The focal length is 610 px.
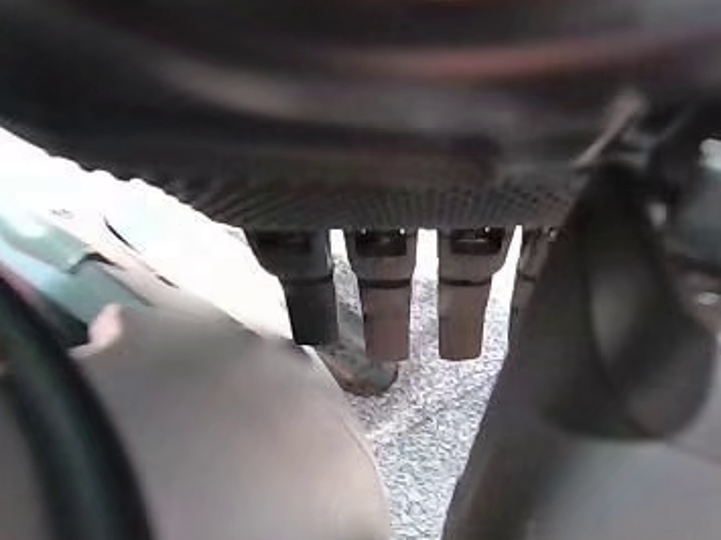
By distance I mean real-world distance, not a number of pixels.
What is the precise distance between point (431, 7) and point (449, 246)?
0.081 metres

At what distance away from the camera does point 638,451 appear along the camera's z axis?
0.055 m

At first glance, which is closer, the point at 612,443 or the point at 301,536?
the point at 612,443

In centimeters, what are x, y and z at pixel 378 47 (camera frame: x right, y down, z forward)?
(0.2, -1.8, 5.6)

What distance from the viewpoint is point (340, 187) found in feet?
0.247

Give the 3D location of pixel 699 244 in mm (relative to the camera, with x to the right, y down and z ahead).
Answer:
(31, -2, 55)

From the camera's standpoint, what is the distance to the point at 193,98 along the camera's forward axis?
0.063 meters

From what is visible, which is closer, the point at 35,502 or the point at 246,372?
the point at 35,502

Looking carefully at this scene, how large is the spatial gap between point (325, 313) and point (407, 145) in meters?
0.098

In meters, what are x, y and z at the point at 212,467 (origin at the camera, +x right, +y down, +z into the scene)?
(-0.019, 0.026, 0.079)

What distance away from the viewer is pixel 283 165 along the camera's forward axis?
0.070 m

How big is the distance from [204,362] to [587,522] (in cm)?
6.1

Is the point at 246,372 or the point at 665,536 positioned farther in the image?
the point at 246,372

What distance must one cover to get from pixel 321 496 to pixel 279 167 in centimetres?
4.9

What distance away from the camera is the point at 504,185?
71 mm

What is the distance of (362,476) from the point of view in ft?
0.350

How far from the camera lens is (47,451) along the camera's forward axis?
0.062m

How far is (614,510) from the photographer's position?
0.192ft

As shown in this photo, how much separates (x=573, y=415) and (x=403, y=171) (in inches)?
1.24

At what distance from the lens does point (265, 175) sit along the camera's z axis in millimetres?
73

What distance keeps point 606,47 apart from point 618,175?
1.5cm
